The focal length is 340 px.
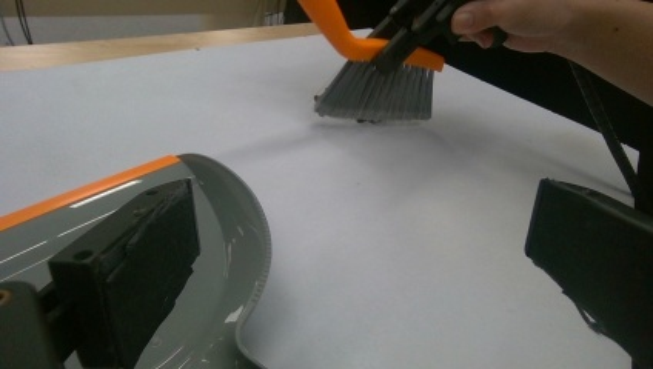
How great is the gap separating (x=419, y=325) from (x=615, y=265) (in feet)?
0.463

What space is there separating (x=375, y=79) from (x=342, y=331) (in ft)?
0.758

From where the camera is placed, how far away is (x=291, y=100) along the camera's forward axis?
37.0 cm

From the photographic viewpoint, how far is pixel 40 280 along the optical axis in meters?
0.160

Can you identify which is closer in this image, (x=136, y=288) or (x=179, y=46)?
(x=136, y=288)

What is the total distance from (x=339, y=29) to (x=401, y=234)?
0.176 metres

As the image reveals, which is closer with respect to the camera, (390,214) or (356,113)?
(390,214)

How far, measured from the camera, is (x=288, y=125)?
33.0cm

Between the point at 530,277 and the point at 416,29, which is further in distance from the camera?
the point at 416,29

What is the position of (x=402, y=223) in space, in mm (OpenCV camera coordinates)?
(59, 30, 259)

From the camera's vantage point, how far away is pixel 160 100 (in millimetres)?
313

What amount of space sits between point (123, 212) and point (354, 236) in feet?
0.600

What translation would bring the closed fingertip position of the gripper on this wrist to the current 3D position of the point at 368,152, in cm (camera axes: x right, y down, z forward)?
(3.1, -3.3, 21.3)

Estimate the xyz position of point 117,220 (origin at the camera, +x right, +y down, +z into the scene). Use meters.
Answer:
(-0.042, 0.007, 0.067)

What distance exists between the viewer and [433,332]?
194 millimetres

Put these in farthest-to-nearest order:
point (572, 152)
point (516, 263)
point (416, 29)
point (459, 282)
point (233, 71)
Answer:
point (572, 152) > point (233, 71) > point (416, 29) > point (516, 263) > point (459, 282)

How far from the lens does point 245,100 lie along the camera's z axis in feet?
1.139

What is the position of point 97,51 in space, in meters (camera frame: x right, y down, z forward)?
(-0.271, -0.158, 0.392)

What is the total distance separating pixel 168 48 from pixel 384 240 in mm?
395

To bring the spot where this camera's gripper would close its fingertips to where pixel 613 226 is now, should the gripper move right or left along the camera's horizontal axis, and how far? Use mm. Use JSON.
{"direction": "right", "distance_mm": 52}

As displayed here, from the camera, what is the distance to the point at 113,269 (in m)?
0.056

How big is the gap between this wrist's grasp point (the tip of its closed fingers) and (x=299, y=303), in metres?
0.105

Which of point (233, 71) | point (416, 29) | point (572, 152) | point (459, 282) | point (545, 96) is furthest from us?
point (545, 96)

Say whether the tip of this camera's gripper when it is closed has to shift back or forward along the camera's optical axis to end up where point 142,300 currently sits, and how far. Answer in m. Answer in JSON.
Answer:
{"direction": "back", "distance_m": 0.048}

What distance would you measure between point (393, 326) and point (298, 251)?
7.3 cm

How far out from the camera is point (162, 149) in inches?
10.26

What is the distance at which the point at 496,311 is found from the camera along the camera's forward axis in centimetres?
21.6
